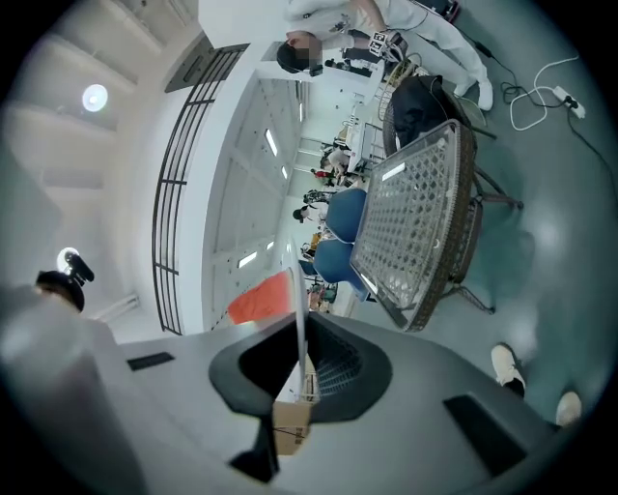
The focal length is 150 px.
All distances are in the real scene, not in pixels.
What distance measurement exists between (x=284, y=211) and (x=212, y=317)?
16.120ft

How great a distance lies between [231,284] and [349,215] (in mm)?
3666

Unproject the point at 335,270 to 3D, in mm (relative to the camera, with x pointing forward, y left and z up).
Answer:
(1331, -255, -252)

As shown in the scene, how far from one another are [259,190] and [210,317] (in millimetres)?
3516

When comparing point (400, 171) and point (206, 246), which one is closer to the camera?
point (400, 171)

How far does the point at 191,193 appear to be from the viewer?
5.481 ft

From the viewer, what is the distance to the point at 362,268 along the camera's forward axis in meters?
0.730

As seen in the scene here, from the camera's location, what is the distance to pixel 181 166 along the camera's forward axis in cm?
174.8

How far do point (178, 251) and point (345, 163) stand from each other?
3869 mm

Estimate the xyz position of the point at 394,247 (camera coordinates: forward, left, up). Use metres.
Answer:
(0.491, -0.319, -0.014)

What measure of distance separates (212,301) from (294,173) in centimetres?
569.6

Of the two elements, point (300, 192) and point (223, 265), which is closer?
point (223, 265)

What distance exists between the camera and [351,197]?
3.621 ft

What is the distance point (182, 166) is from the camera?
68.93 inches

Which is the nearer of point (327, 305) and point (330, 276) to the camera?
point (330, 276)

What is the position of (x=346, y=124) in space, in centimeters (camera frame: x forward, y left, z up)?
(357.9, -114.1, 357.9)

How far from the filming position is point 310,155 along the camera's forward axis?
592.0cm

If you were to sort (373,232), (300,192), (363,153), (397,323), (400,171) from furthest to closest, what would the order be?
(300,192) > (363,153) > (373,232) > (400,171) > (397,323)

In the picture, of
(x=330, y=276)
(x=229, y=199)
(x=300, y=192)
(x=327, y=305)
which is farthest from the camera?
(x=300, y=192)

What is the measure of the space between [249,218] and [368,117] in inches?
185.34

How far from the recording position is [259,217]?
4.542m

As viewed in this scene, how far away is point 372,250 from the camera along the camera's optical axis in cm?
67.5

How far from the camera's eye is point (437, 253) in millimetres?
274
